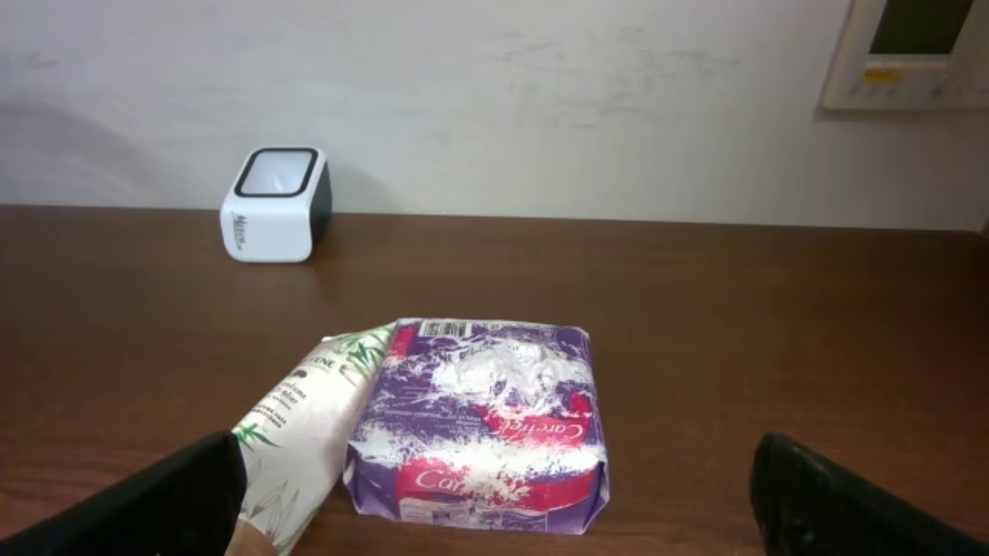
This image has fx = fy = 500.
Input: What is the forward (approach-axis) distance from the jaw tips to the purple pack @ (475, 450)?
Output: About 112mm
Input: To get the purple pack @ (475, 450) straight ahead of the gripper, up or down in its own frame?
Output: Down
